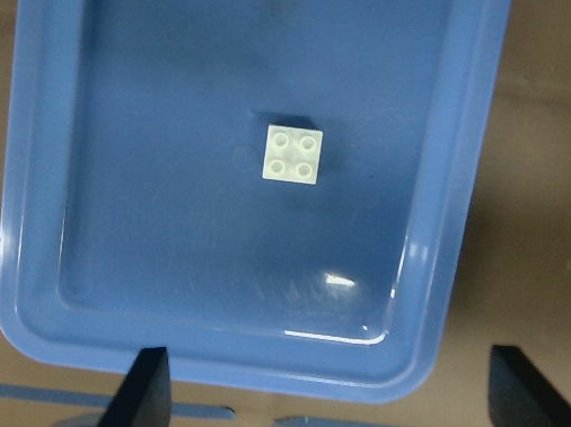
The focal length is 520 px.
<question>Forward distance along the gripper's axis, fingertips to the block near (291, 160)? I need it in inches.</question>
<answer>In the gripper's forward direction, the gap from the tips to the block near (291, 160) measures 7.8 inches.</answer>
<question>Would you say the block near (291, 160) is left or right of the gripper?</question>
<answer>With respect to the fingers, the block near (291, 160) is located on the left.</answer>
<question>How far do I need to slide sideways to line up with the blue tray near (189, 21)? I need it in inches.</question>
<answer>The arm's lateral step to align the jaws with the blue tray near (189, 21) is 3.1 inches left.</answer>
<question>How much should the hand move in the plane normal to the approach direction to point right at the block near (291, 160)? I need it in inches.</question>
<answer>The sideways and vertical offset from the gripper's axis to the block near (291, 160) is 0.5 inches left and 1.6 inches up.</answer>
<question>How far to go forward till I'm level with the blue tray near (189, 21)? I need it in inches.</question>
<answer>Projected onto the approach axis, the distance from the fingertips to the blue tray near (189, 21) comes to 7.7 inches.</answer>
